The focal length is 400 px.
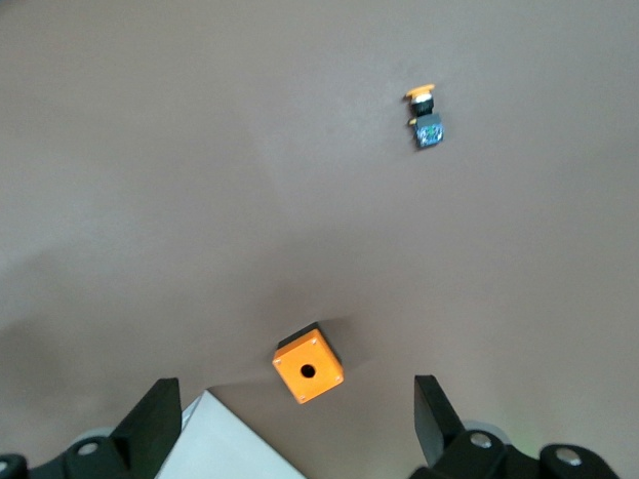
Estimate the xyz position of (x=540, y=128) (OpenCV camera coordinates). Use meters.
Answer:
(0.312, -0.157, 0.555)

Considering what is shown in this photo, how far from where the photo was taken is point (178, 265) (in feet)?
1.970

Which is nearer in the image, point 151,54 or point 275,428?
point 151,54

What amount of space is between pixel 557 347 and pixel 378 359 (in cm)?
27.8

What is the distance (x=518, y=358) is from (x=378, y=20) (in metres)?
0.542

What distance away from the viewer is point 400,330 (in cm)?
60.9

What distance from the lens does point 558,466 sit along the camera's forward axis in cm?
9.2

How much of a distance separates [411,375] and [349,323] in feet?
0.433

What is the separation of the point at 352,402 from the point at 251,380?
164 mm

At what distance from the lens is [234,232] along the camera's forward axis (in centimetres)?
59.0

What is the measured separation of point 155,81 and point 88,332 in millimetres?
397

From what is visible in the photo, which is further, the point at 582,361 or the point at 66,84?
the point at 582,361

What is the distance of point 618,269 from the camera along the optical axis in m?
0.585

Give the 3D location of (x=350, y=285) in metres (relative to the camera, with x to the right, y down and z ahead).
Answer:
(0.046, 0.070, 0.599)

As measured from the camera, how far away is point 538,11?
0.529 metres

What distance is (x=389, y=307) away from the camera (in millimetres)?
603

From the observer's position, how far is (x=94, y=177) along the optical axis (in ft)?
1.909

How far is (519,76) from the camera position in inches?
21.41

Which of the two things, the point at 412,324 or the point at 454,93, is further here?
the point at 412,324

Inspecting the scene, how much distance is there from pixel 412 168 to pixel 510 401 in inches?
15.83

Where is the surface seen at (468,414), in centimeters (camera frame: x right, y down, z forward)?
(23.9, 28.1, 63.0)
